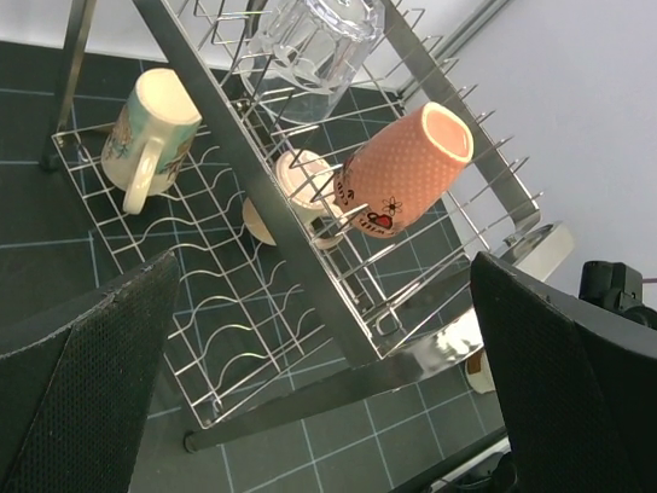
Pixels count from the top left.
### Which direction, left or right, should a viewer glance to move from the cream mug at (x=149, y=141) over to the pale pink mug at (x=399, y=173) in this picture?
right

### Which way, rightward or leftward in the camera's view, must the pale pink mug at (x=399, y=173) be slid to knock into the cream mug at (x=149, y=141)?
leftward

